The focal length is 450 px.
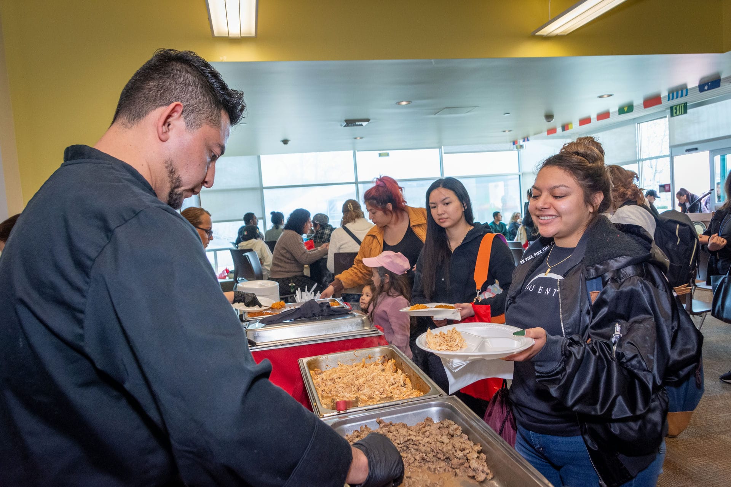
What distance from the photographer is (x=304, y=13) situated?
11.6 ft

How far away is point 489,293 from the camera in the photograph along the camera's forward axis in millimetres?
2072

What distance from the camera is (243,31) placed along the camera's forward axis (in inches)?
134

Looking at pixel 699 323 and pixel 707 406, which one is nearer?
pixel 707 406

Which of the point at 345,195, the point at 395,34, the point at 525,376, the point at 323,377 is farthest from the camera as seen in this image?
the point at 345,195

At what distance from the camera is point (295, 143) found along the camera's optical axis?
9.12 meters

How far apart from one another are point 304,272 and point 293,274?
0.62ft

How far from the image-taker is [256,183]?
11047 mm

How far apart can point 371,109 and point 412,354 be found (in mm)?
4795

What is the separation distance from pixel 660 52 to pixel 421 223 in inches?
134

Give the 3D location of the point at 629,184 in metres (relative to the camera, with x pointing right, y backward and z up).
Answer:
(1.78, -3.03, 0.40)

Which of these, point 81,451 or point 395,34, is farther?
point 395,34

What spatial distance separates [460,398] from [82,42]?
343cm

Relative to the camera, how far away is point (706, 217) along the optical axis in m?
7.00

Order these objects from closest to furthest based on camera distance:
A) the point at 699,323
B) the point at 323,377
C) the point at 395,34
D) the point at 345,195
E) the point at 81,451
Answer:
the point at 81,451, the point at 323,377, the point at 395,34, the point at 699,323, the point at 345,195

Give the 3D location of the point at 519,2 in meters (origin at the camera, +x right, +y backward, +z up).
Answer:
(1.33, -3.89, 2.09)

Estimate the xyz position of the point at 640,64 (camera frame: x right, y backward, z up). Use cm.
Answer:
(289, -471, 188)

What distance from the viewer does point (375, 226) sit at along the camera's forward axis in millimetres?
2955

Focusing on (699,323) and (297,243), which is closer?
(297,243)

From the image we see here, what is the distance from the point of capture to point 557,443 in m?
1.30

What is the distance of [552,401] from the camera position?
132cm

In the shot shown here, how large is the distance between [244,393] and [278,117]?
6.27 m

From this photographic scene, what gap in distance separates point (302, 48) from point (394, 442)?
326 centimetres
